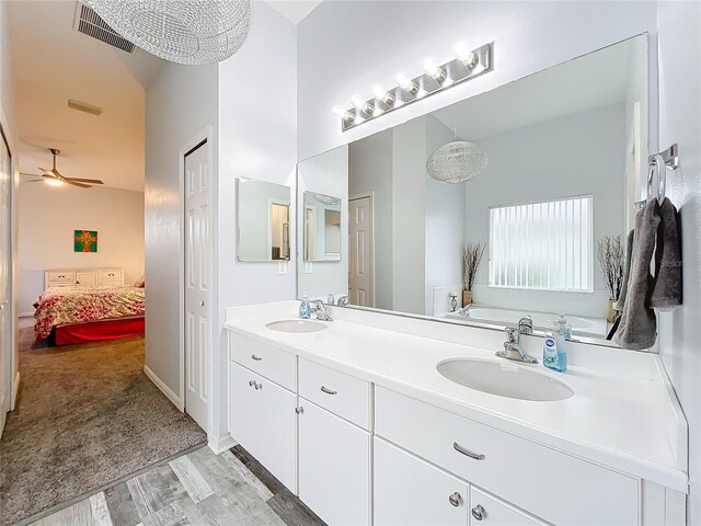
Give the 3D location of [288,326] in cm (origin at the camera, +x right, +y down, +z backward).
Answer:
(-41, 42, -206)

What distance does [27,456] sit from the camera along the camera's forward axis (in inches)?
74.4

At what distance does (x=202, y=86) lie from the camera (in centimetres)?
211

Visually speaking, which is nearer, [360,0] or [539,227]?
[539,227]

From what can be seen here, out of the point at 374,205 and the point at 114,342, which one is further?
the point at 114,342

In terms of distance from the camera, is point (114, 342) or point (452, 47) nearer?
point (452, 47)

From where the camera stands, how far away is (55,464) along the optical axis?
1826 mm

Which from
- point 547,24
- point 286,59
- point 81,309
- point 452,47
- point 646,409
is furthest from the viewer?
point 81,309

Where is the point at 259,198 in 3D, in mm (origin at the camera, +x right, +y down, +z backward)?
(-625, -438, -2107)

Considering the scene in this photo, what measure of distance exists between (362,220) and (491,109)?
93 cm

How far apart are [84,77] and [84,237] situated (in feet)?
17.4

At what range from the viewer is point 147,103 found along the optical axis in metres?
3.18

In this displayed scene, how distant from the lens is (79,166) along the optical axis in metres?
5.91

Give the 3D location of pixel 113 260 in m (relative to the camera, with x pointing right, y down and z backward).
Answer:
(-5.65, -0.07, -7.34)

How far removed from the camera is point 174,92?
2.54 metres

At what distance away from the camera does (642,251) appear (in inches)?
28.2

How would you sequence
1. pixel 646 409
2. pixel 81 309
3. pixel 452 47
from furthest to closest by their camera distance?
pixel 81 309 → pixel 452 47 → pixel 646 409

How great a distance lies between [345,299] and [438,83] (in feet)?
4.44

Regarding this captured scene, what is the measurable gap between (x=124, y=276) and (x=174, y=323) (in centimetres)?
631

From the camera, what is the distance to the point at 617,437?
71 cm

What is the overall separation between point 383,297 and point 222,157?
1332 mm

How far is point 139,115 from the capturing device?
154 inches

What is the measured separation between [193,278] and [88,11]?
2.02m
